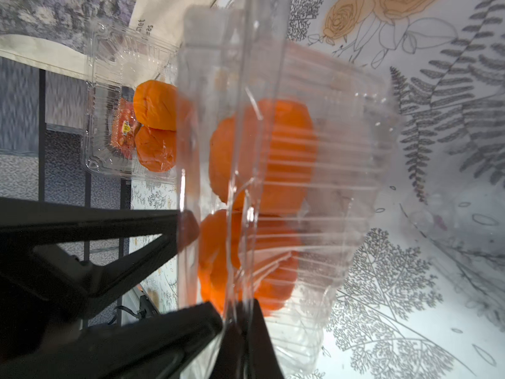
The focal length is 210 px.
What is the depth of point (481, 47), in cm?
10.2
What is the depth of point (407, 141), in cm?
12.4
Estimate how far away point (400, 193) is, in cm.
12.6
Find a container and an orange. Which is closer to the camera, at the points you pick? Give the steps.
Container: pixel (129, 58), depth: about 41.3 cm
Orange: pixel (156, 142), depth: about 29.4 cm
Depths: 29.4 < 41.3
Answer: orange
